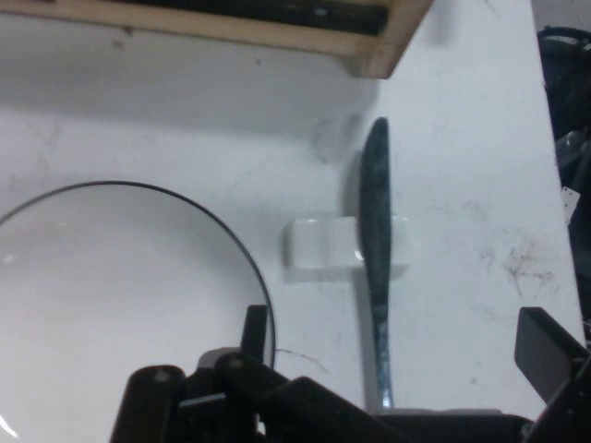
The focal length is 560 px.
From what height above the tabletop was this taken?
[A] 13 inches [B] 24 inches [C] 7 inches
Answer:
A
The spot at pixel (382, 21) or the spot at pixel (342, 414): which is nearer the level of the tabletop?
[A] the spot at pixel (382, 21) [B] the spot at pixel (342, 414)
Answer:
A
